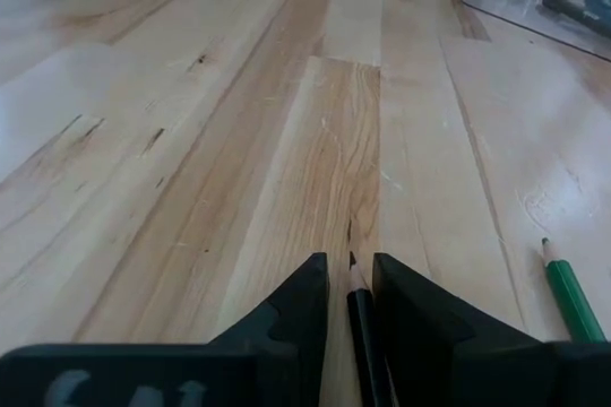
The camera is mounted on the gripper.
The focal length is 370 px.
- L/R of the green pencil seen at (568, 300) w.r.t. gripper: right
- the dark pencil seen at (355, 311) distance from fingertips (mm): 12
